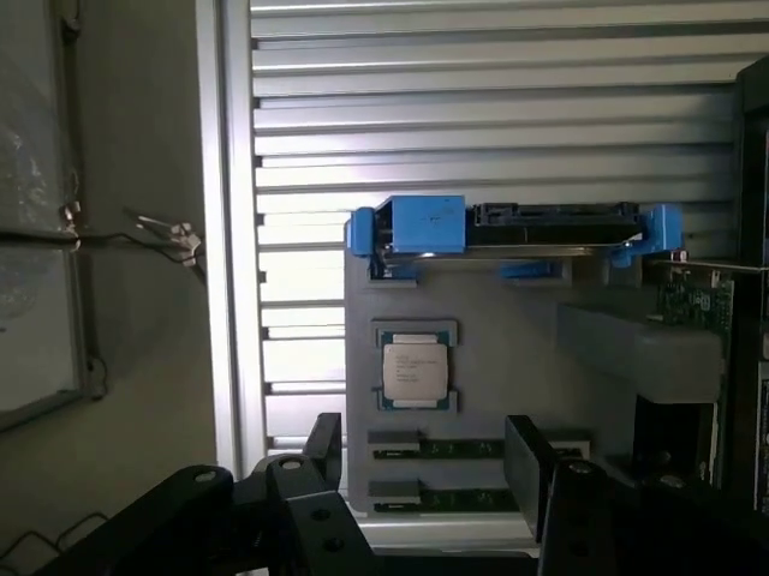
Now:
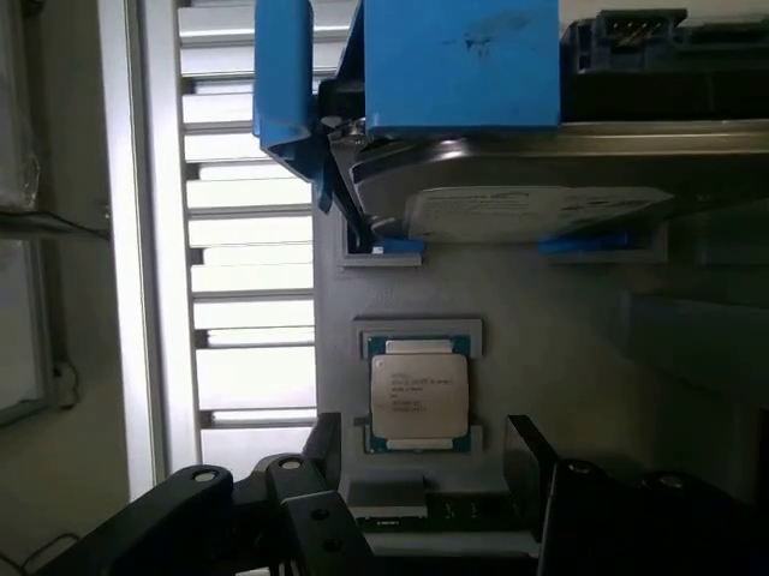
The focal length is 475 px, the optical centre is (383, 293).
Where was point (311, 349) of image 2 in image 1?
[342, 341]
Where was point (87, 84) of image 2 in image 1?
[119, 105]
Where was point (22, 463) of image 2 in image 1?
[56, 449]
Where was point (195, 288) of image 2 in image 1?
[263, 299]
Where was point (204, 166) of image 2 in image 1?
[269, 215]
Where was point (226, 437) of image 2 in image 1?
[283, 401]
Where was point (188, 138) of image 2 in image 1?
[259, 196]
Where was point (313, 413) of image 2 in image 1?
[343, 385]
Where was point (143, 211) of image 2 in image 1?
[227, 246]
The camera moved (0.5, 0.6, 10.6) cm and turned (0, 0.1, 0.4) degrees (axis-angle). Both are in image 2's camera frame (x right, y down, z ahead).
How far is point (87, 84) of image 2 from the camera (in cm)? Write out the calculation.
Match in image 1: (119, 105)
Lens distortion: small
Corrected for the turn = (119, 105) rotated by (0, -0.1, -0.4) degrees = (117, 107)
Parallax in x = 117 - 87 = 30 px
Pixels from centre = 117 - 383 = -266 px
Depth = (focal length * move right - pixels from centre * move ahead) / parallax = (475 * 0.5 - (-266) * 10.6) / 30 = (237.5 - (-2819.6)) / 30 = 3057.1 / 30 = 101.9 cm
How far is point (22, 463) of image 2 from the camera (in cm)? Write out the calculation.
Match in image 1: (56, 449)
Lens distortion: small
Corrected for the turn = (56, 449) rotated by (0, -0.1, -0.4) degrees = (56, 451)
Parallax in x = 56 - 22 = 34 px
Pixels from centre = 56 - 383 = -327 px
Depth = (focal length * move right - pixels from centre * move ahead) / parallax = (475 * 0.5 - (-327) * 10.6) / 34 = (237.5 - (-3466.2)) / 34 = 3703.7 / 34 = 108.9 cm
